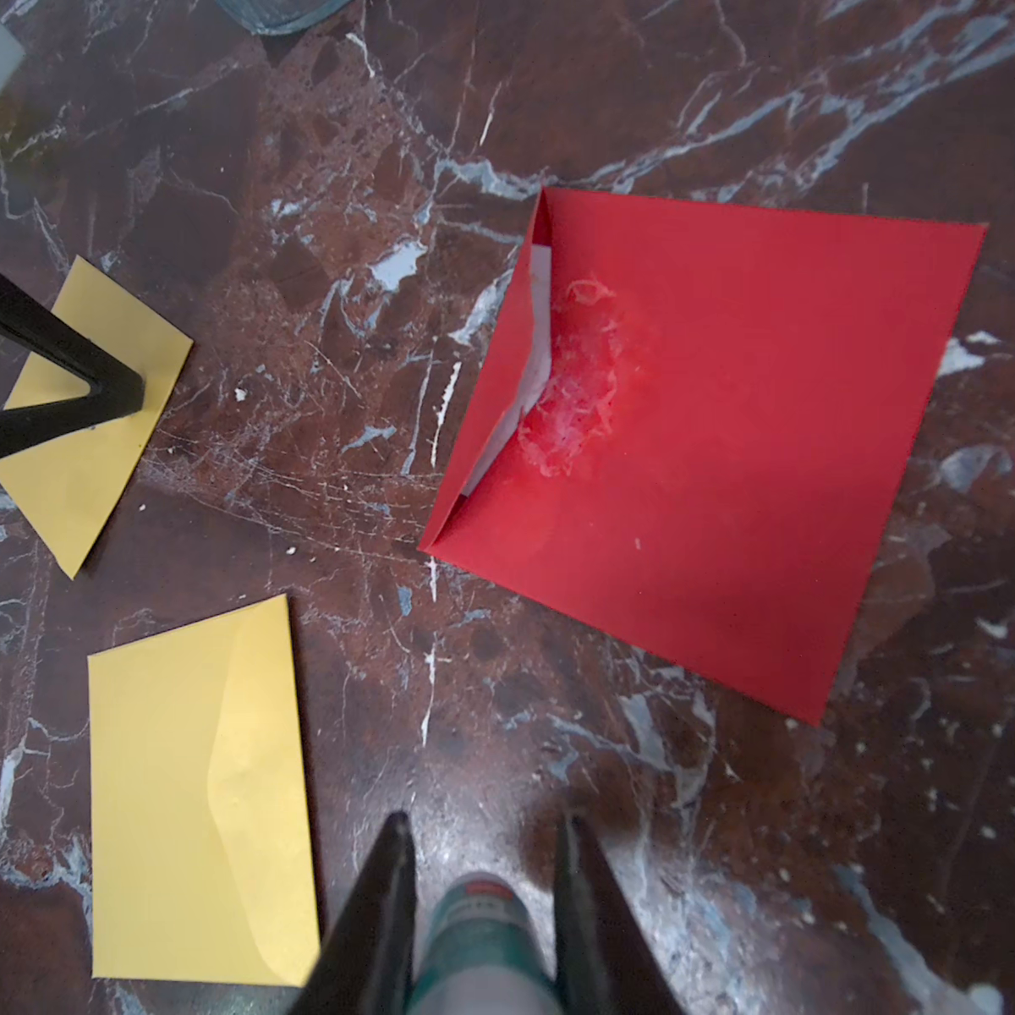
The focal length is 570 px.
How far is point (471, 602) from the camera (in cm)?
16.8
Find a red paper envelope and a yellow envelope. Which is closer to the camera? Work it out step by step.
Red paper envelope: at (677, 463), depth ≈ 14.6 cm
Yellow envelope: at (204, 858), depth ≈ 19.3 cm
Comparison: 14.6 < 19.3
Closer: red paper envelope
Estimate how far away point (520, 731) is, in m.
0.156
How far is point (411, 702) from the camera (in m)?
0.172
